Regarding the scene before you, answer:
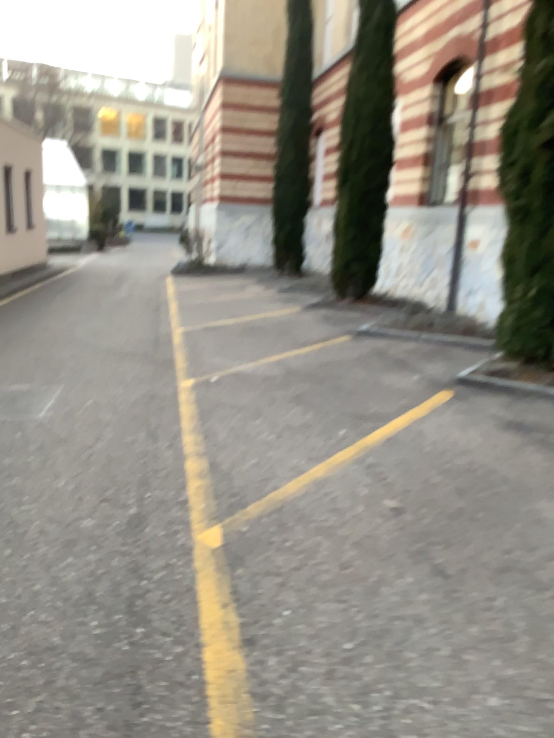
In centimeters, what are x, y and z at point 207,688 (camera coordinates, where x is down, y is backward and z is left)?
(109, -202, 23)

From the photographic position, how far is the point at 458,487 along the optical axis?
372 centimetres

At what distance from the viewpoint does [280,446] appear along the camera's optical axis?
4348mm

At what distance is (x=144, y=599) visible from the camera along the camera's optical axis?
255 cm

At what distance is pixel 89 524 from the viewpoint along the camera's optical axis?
316cm

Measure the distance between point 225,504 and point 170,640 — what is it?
3.87ft

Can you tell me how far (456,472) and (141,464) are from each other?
2043mm

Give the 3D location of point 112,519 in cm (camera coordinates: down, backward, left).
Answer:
(84, -323, 87)

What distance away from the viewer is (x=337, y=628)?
2.40m

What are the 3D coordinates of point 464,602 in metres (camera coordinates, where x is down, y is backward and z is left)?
(1.03, -2.60, -0.81)

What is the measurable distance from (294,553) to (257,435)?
168cm

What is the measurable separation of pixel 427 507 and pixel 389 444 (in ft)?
3.11

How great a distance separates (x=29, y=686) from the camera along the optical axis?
2033 millimetres

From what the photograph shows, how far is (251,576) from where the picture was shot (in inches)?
108

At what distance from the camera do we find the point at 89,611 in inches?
96.7

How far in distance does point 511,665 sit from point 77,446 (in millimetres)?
3064

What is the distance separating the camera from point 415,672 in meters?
2.15

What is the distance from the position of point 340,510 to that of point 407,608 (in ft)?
3.03
